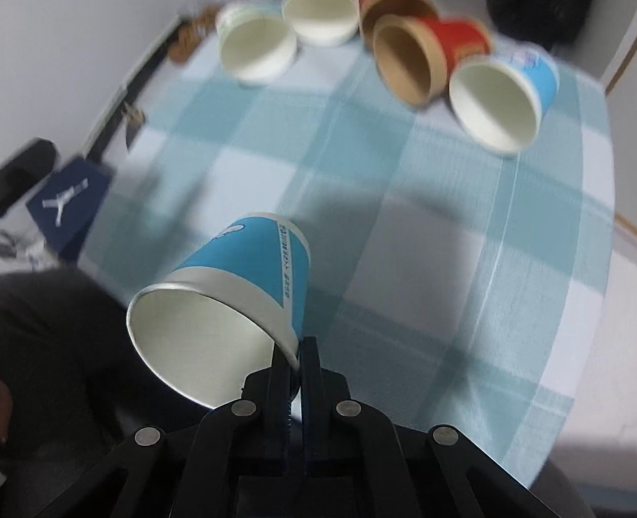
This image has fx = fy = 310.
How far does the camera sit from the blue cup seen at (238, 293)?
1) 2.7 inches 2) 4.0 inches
2) 4.0 inches
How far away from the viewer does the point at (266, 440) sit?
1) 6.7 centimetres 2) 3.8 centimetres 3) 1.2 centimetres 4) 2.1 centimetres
1) 6.7 centimetres
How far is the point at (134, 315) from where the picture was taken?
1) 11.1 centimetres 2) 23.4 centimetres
1) 11.1 centimetres
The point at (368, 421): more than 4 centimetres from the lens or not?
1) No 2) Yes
2) Yes
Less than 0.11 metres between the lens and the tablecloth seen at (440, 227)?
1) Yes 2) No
2) No
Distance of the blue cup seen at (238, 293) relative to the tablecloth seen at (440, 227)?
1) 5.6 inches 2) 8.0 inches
1) 5.6 inches
